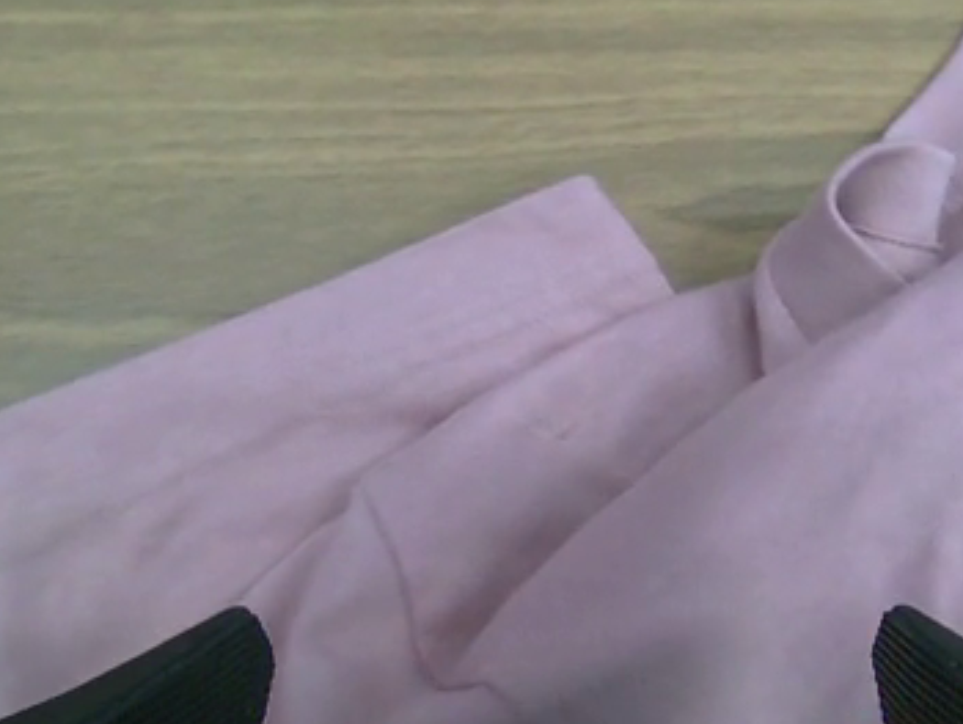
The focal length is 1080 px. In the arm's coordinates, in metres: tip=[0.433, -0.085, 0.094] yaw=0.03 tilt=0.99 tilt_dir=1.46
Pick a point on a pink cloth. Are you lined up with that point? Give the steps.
Pink cloth: pixel (447, 551)
Where the gripper would land if it went straight down: (536, 613)
Gap right in the image ≈ -0.013 m
Gap up in the image ≈ 0.012 m
Image right, in the arm's axes = (cos(yaw), sin(yaw)) = (cos(0.03), sin(0.03)) = (1.000, 0.030)
Image up, in the arm's axes = (-sin(yaw), cos(yaw)) = (-0.030, 1.000)
Move = gap right × image right + gap up × image up = -0.013 × (1.000, 0.030) + 0.012 × (-0.030, 1.000) = (-0.013, 0.012) m
New position = tip + move = (0.433, -0.085) + (-0.013, 0.012) = (0.420, -0.073) m
Length of the move = √((-0.013)² + 0.012²) = 0.018 m
Lined up (within 0.02 m)? 0.018 < 0.02, so yes
